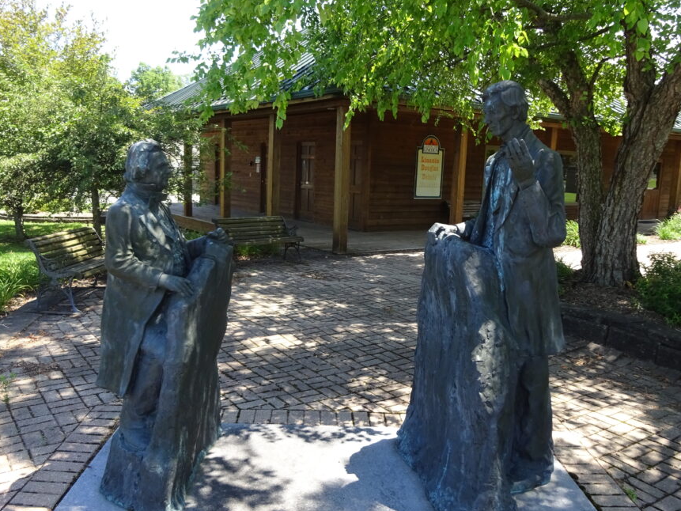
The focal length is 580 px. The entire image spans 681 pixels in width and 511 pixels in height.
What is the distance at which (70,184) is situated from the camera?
9.72 metres

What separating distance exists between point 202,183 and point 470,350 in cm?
930

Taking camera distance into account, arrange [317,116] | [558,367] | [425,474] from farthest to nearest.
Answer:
[317,116] → [558,367] → [425,474]

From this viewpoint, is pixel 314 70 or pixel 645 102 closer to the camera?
pixel 645 102

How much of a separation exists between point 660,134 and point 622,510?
584 cm

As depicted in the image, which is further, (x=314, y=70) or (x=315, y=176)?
(x=315, y=176)

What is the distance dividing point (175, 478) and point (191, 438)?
26 cm

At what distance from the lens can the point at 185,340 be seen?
295cm

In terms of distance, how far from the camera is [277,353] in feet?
19.5

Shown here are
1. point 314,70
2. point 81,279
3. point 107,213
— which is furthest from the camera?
point 314,70

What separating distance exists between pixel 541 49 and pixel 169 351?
712 centimetres

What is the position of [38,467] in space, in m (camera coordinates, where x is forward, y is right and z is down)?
(3.55, -1.87, 1.31)

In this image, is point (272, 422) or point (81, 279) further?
point (81, 279)

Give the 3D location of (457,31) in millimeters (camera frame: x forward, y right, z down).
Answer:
(6205, 1245, -2389)

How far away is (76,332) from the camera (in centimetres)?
641

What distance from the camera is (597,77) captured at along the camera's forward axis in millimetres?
10014

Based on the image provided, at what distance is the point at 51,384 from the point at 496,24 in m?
5.39

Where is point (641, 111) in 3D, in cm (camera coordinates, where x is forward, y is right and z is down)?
(769, 394, -189)

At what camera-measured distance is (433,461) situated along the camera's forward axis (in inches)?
130

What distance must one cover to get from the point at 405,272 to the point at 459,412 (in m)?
7.58

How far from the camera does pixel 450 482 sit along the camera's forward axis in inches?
120

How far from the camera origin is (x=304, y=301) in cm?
822

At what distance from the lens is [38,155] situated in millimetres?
9379
